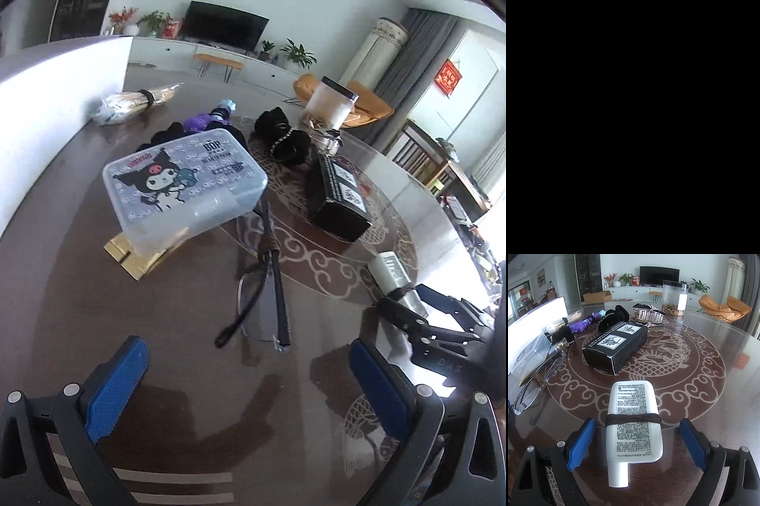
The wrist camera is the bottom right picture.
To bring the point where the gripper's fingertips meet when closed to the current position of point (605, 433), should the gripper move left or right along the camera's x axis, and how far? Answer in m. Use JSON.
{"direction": "left", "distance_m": 0.033}

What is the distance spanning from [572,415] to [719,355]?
0.275 meters

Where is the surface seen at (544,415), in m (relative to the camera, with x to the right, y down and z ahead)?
(-0.122, 0.045, 0.122)

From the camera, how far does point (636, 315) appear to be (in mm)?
237

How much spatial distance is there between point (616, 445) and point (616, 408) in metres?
0.035

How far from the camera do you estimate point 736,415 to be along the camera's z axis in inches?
4.42

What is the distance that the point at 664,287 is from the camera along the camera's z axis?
11.70 inches

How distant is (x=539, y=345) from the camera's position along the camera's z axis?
14.3 cm

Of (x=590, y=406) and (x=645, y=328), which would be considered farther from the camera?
(x=645, y=328)

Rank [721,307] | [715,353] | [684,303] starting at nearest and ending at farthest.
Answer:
[715,353], [684,303], [721,307]

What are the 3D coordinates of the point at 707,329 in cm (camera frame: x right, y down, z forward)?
(21.5, -15.3, 28.0)

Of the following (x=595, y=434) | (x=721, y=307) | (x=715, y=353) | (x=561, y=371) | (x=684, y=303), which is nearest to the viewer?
(x=595, y=434)

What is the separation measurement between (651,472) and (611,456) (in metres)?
0.041

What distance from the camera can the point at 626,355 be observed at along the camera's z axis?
16.7cm

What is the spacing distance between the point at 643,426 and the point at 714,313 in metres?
1.910

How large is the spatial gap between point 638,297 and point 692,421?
9.712ft

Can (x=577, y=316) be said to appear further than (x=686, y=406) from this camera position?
Yes

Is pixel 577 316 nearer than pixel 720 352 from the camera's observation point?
No

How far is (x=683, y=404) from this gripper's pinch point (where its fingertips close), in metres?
0.056

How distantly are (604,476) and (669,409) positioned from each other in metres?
0.099

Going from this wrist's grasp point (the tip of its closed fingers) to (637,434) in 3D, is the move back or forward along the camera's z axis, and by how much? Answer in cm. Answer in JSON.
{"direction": "back", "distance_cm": 3.5}

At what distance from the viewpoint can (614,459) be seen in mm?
77

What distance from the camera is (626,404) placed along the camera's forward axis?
0.112m

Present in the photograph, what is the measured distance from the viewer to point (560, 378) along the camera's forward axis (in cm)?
16.4

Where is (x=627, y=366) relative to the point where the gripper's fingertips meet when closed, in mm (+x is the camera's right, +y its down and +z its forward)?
(-14, -63, 46)

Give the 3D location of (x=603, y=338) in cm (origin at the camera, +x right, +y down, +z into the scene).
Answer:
(-4.4, -6.0, 16.3)

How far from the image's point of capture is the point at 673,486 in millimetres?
72
